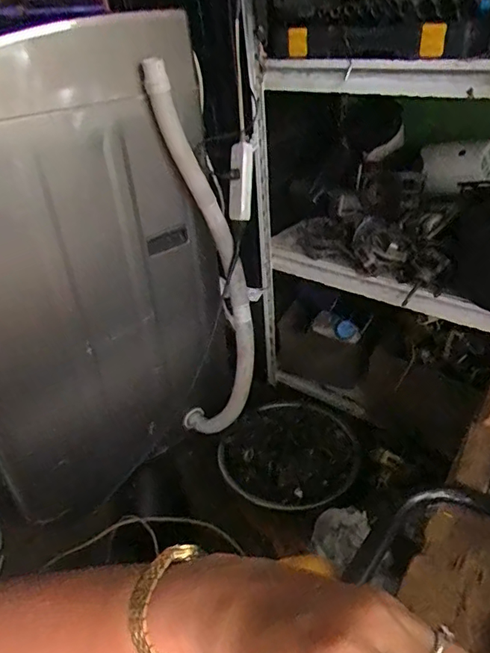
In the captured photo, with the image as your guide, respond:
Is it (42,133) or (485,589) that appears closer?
(485,589)

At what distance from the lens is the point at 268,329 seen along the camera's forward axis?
1257 mm

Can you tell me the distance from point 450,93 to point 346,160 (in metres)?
0.388

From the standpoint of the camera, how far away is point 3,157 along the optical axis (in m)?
0.692

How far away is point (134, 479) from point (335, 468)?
0.471 metres

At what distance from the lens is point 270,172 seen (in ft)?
3.475

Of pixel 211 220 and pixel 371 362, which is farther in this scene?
pixel 371 362

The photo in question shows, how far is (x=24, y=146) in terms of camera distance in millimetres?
702

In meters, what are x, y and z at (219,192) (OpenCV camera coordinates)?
(-0.048, -0.252, 0.908)

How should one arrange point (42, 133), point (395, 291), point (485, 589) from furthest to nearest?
point (395, 291) > point (42, 133) > point (485, 589)

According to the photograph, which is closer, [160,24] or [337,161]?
[160,24]

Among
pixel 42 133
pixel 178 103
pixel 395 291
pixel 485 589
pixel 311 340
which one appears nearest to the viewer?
pixel 485 589

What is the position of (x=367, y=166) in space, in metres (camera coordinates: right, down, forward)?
(0.281, -0.365, 1.105)

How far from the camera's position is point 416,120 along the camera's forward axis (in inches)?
41.44

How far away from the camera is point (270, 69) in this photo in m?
0.854

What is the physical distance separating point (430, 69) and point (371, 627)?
763mm

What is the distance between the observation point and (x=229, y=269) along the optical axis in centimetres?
93.2

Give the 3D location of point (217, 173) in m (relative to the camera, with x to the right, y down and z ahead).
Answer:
(-0.051, -0.284, 0.899)

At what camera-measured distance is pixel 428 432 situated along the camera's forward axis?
99.4 centimetres

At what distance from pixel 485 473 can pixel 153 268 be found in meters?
0.648

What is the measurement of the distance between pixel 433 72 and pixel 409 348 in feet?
1.806

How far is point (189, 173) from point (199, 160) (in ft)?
0.095

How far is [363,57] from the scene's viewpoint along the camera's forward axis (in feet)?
2.553
